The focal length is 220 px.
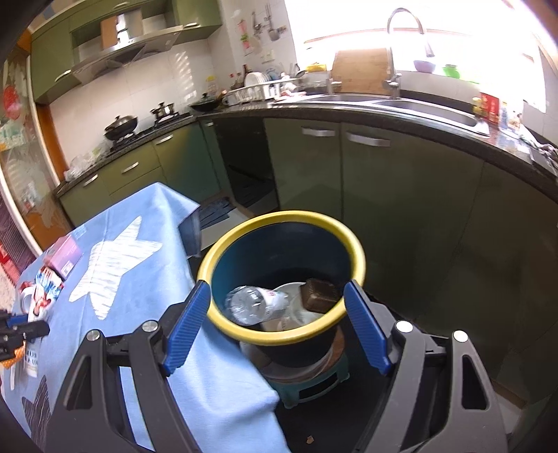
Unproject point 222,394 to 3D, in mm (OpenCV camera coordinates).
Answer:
(-47, 144, 141)

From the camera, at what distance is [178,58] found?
1.410 metres

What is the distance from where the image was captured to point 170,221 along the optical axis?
1.160 ft

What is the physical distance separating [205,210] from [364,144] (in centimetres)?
148.5

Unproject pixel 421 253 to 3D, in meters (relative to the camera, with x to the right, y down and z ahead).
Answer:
(0.420, 0.071, 0.517)

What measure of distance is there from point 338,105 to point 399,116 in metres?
0.228

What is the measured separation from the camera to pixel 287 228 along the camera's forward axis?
0.378 metres

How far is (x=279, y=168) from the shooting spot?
91.5 centimetres

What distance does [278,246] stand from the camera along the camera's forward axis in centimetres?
39.7

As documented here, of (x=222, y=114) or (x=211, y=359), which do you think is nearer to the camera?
(x=211, y=359)

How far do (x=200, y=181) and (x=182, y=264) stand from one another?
1508 millimetres

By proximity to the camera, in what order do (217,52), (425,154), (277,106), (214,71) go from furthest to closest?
(214,71) → (217,52) → (277,106) → (425,154)

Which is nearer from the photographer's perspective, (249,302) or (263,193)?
(249,302)

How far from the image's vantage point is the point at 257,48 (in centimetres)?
122.8

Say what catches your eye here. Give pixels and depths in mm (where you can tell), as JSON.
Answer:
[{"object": "clear plastic bottle", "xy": [250, 302]}, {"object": "bin", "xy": [279, 223], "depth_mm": 377}, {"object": "brown box", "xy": [319, 293], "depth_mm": 337}, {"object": "sink", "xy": [417, 104], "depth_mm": 587}]

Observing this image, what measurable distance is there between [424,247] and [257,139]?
0.813 metres

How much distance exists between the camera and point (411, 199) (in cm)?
47.4

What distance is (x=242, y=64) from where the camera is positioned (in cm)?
142.0
